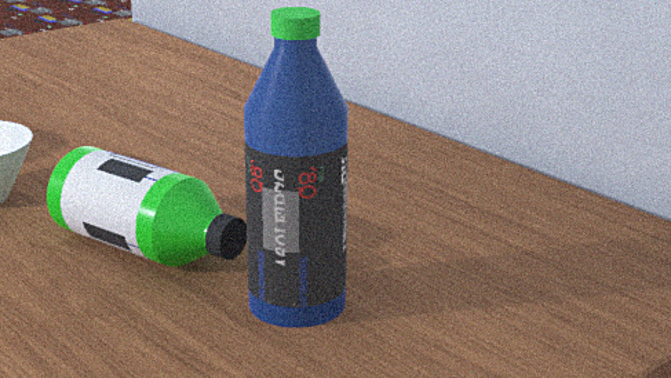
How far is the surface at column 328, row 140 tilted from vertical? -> Around 0 degrees
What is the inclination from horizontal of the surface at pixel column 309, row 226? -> Around 90 degrees
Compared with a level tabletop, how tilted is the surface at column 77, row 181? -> Around 50 degrees
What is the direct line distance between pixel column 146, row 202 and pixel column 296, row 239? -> Around 130 mm
